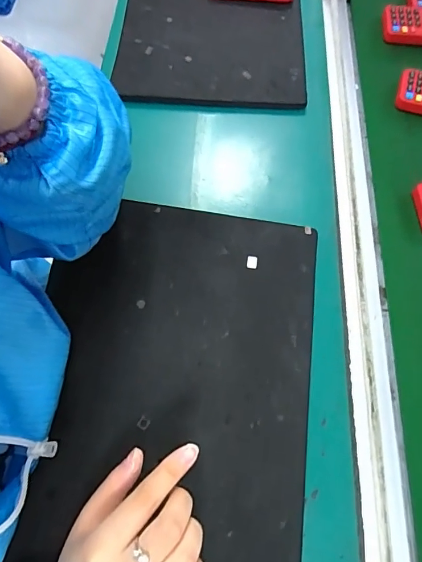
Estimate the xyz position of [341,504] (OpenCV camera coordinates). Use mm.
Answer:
(110, 184, 345)

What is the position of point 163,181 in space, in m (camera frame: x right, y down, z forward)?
(-0.067, -0.144, 0.558)

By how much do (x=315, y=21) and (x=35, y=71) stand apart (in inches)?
20.22

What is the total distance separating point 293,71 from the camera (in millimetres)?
496

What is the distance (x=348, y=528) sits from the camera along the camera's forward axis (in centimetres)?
33.9

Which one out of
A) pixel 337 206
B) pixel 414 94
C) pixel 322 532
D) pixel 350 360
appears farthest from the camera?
pixel 414 94

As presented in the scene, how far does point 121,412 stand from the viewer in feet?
1.173

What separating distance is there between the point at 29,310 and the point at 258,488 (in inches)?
9.18

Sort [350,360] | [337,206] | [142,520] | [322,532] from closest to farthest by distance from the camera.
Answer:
[142,520] < [322,532] < [350,360] < [337,206]

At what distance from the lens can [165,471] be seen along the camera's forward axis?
27.2 centimetres

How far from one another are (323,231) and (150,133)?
0.259 metres

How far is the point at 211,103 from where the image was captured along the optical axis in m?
0.490

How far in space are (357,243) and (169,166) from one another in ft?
0.894

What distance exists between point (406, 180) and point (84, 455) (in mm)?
455

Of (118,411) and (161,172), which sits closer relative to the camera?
(118,411)

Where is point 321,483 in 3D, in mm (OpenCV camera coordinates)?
(94, 170, 352)

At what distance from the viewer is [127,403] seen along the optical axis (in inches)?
14.19

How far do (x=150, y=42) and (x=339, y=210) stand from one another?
1.116 feet

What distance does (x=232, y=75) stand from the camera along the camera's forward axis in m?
0.501

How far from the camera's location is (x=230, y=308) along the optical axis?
15.46 inches

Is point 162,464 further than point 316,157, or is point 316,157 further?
point 316,157

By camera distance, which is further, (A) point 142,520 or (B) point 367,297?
(B) point 367,297

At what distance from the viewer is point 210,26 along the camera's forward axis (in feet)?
1.754
